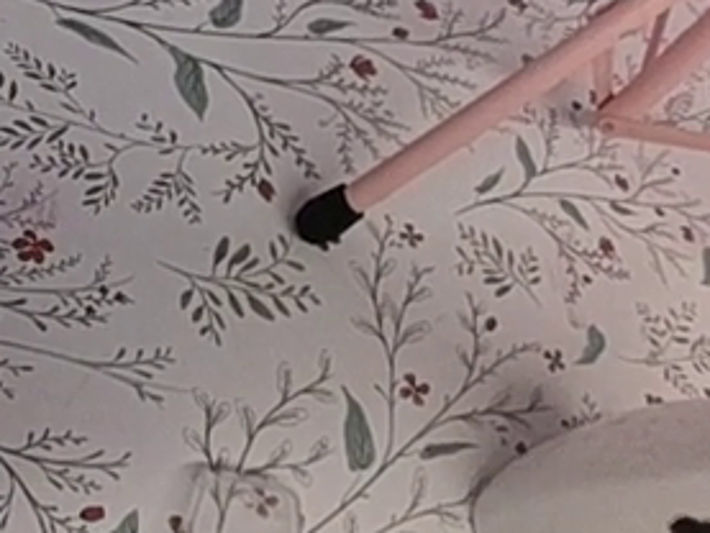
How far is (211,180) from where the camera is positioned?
0.369 metres

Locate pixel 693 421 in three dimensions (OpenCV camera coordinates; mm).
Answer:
(123, 59, 303)

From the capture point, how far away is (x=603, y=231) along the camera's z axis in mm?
474

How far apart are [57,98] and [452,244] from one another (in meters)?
0.194

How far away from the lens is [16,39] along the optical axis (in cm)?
35.1

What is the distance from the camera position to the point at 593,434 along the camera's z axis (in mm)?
342

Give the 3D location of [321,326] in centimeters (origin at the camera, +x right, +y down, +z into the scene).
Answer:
(-1.4, 2.5, 36.4)

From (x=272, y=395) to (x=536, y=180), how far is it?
8.13 inches

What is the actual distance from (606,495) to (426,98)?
23.6 centimetres

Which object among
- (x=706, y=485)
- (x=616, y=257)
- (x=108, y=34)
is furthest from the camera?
(x=616, y=257)

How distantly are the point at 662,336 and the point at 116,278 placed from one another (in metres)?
0.292

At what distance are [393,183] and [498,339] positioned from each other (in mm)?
97

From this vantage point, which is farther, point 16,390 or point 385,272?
point 385,272

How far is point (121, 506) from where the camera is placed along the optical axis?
29.3 centimetres

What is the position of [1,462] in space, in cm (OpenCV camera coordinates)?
(-11.9, 7.0, 27.8)

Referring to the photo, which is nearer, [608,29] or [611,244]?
[608,29]

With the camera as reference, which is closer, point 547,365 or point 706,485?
point 706,485

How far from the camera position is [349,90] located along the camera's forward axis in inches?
16.96

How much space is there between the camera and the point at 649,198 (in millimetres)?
508

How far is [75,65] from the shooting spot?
0.360 m

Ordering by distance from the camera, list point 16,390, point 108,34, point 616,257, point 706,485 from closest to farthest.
1. point 706,485
2. point 16,390
3. point 108,34
4. point 616,257

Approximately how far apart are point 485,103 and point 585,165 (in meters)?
0.174

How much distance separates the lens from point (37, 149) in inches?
13.19
